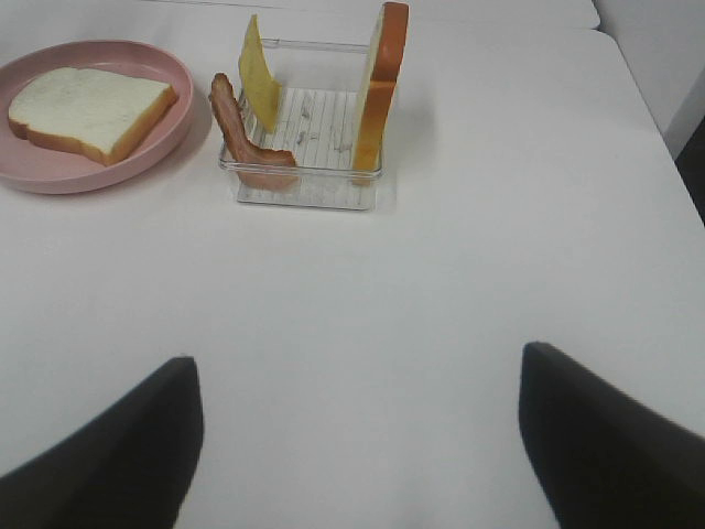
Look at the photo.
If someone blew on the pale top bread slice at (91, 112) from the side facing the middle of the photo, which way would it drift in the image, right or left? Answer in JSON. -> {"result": "left"}
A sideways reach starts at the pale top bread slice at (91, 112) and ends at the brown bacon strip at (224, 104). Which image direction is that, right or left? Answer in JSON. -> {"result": "right"}
